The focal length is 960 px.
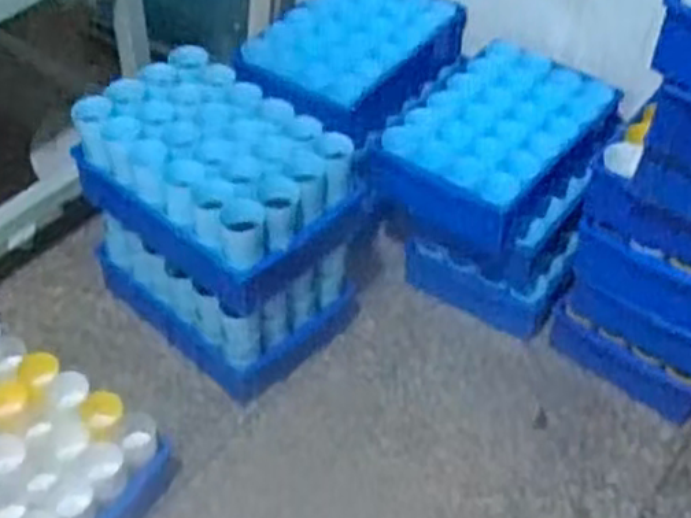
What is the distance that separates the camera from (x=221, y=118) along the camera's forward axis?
1.590 m

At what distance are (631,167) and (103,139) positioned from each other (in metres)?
0.817

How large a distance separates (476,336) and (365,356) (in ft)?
0.700

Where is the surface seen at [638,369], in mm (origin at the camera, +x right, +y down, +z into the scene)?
(487, 183, 1605)

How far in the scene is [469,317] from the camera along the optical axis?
1.787 metres

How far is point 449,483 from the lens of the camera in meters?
1.522

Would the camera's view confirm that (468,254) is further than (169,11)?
No

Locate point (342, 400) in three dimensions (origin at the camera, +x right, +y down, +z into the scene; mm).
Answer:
(-6, 237, 1611)

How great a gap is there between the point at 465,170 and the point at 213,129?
429 mm

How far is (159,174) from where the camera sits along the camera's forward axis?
1.474 metres

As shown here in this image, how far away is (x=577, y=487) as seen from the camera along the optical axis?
4.965 feet

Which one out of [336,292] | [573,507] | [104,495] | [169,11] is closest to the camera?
[104,495]

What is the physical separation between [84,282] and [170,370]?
11.58 inches

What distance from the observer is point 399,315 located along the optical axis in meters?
1.794

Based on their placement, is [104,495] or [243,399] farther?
[243,399]

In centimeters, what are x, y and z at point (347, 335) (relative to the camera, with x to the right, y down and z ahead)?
(0.4, 13.7, 173.4)

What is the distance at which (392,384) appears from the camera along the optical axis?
1.664 m

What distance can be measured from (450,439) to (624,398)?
0.989ft

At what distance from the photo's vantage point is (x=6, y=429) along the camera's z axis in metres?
1.420

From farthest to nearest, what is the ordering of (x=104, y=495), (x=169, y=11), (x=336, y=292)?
(x=169, y=11)
(x=336, y=292)
(x=104, y=495)

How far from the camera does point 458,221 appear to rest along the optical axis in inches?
65.11

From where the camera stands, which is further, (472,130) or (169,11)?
(169,11)

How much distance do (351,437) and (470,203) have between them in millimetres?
437
